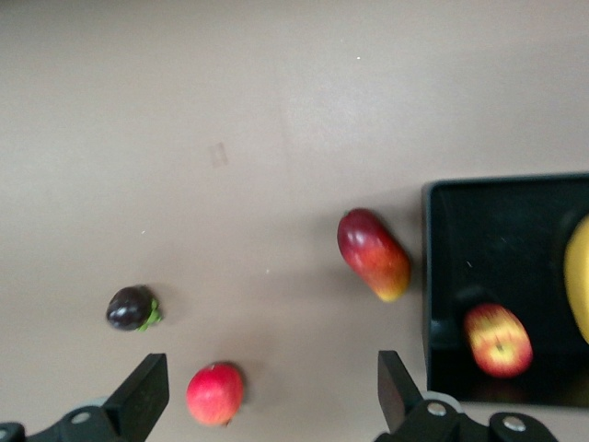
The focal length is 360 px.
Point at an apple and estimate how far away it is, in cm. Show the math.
Pixel: (498, 338)
Endpoints: (471, 349), (525, 330)
Size in the image = sqrt((525 - 471)^2 + (349 - 330)^2) = 57 px
True size: about 6.1 cm
Depth = focal length * true size / size in the image = 360 * 6.1 / 57 = 38.5 cm
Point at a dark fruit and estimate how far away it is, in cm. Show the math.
Pixel: (132, 310)
Endpoints: (119, 290), (144, 329)
Size in the image = sqrt((144 - 119)^2 + (329 - 290)^2) = 46 px
True size: about 6.8 cm
Depth = focal length * true size / size in the image = 360 * 6.8 / 46 = 53.2 cm
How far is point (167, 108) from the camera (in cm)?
47.6
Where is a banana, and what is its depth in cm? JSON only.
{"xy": [575, 262], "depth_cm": 40.7}
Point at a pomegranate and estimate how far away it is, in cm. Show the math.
Pixel: (215, 389)
Endpoints: (186, 394), (243, 394)
Size in the image = 243 - 186 = 57 px
True size: about 7.8 cm
Depth = focal length * true size / size in the image = 360 * 7.8 / 57 = 49.3 cm
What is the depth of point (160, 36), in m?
0.46
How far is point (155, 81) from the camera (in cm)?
47.2
